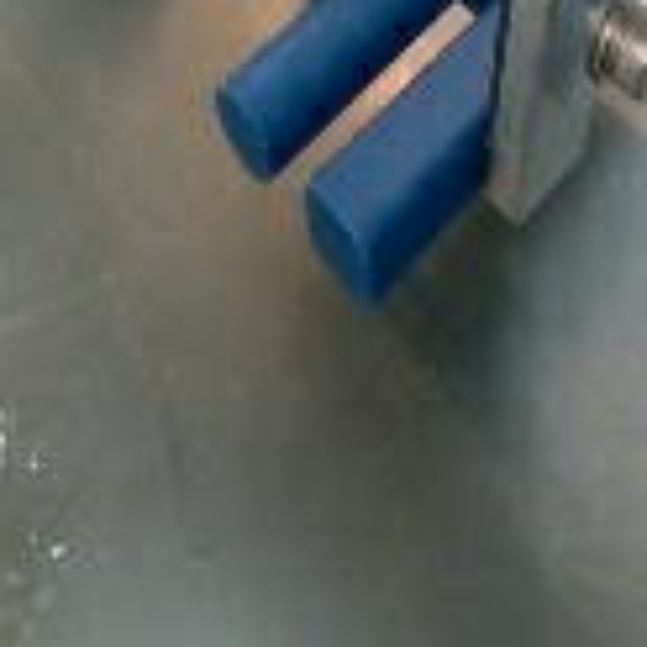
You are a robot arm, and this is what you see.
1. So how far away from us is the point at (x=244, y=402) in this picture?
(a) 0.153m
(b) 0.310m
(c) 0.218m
(a)
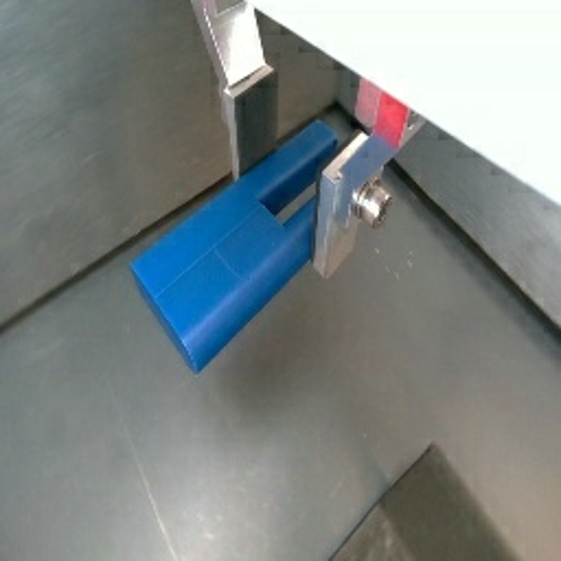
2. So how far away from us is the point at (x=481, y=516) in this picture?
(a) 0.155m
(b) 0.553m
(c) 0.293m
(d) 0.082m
(a)
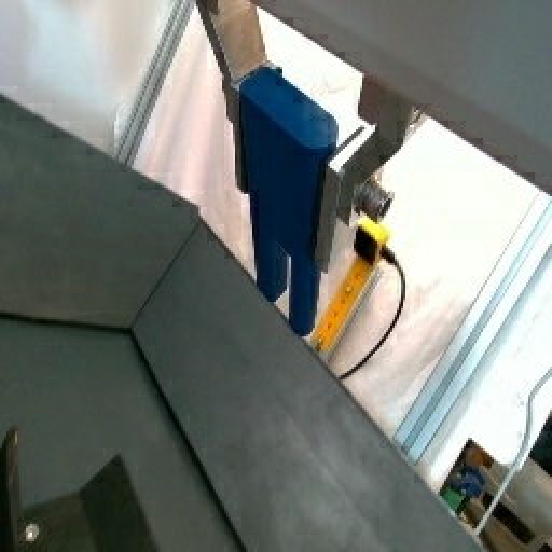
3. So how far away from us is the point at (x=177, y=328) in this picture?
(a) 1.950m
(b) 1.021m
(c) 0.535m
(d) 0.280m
(c)
